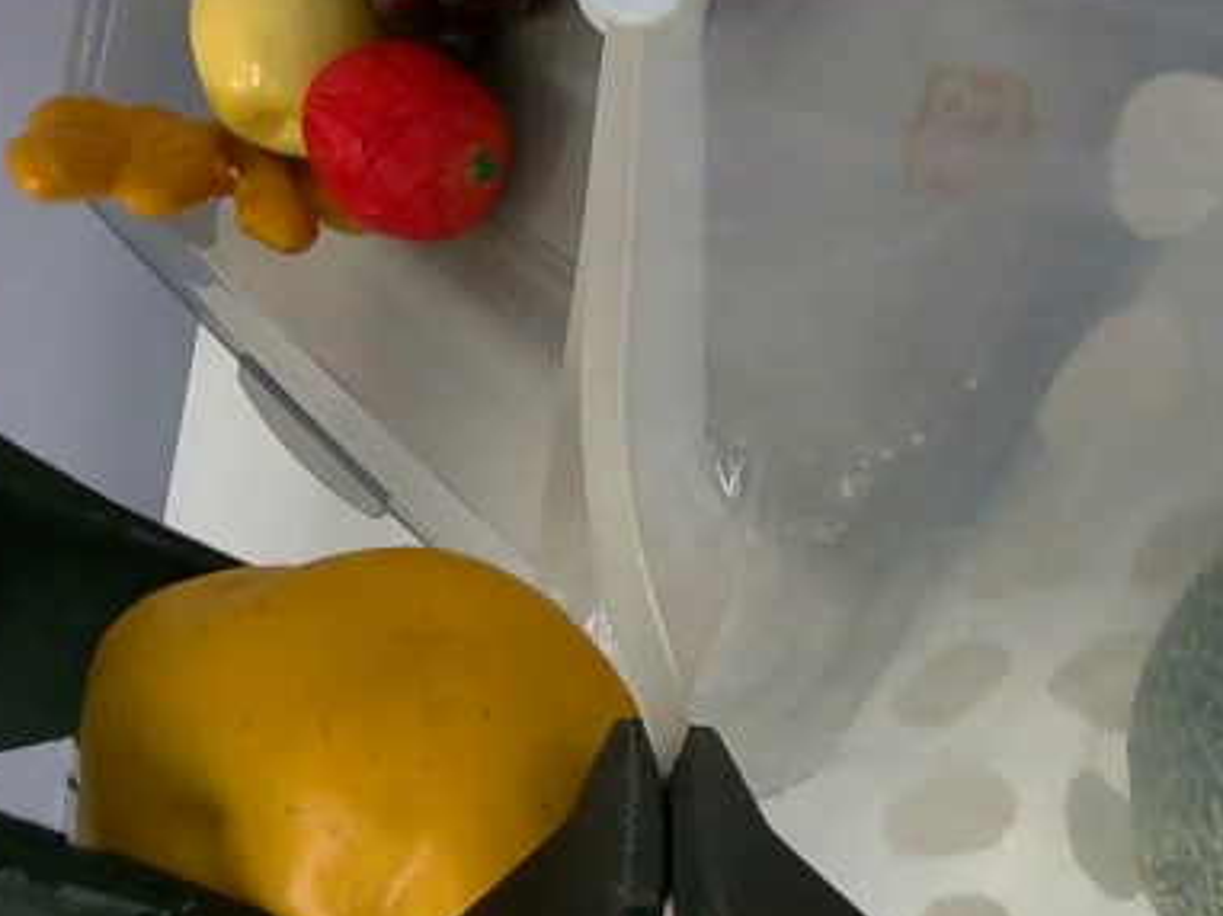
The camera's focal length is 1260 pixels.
What is the depth value of the yellow fruit seen at x=337, y=741?

About 0.148m.

To grasp the red fruit seen at x=408, y=139, what opening width is needed?

About 0.068m.

